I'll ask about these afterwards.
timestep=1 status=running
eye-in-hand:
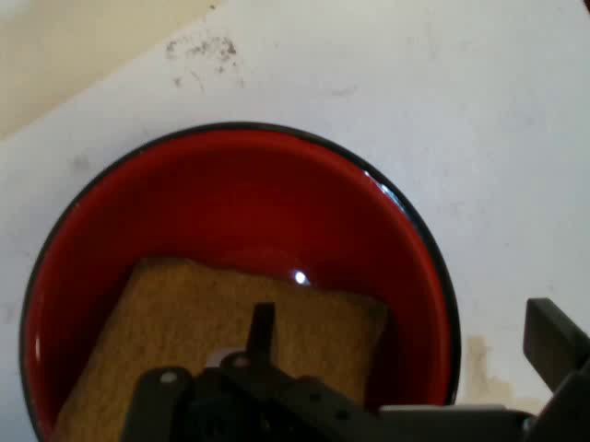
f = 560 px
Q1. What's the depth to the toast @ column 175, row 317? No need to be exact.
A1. about 8 inches

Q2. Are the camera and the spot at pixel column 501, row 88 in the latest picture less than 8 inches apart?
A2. no

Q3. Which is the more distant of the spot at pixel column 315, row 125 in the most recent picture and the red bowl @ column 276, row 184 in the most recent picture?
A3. the spot at pixel column 315, row 125 in the most recent picture

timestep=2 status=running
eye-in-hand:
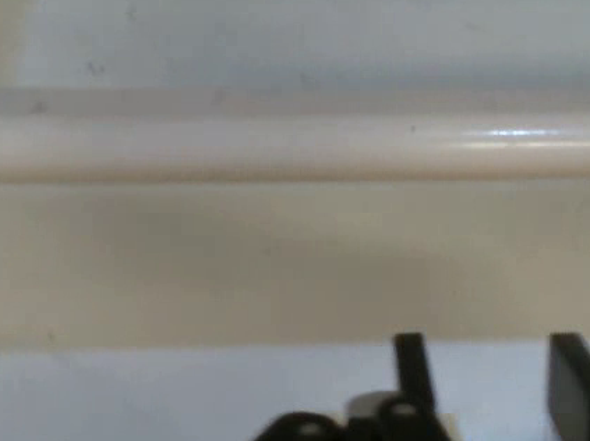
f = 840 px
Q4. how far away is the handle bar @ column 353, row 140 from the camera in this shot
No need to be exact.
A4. about 7 inches

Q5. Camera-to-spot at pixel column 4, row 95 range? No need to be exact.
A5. about 7 inches

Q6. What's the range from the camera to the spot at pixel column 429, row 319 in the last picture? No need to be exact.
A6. about 11 inches

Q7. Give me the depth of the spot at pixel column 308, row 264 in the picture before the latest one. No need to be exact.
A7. about 10 inches

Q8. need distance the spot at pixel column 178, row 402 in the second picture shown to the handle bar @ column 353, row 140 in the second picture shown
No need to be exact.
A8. about 5 inches

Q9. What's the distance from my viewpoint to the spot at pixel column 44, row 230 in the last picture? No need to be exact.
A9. about 12 inches

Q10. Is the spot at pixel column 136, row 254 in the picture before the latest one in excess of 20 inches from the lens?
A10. no

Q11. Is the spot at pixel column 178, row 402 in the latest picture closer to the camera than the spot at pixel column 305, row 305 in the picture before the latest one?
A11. no

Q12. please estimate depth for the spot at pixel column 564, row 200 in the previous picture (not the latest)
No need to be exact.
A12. about 10 inches

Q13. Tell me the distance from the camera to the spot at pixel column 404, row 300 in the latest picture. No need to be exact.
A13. about 11 inches

